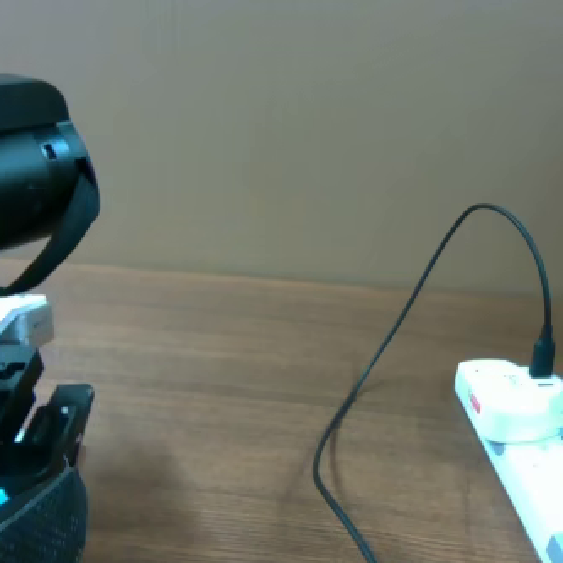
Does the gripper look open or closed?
Hard to tell from this view
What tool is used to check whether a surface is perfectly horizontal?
A spirit level
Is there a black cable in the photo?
Yes, a black cable curves across the wooden surface.
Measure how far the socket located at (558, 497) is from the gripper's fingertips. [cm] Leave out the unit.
26.5
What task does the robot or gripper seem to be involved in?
It seems to be handling a charger or cable near a white power strip.
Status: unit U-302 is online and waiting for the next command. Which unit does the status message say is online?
U-302
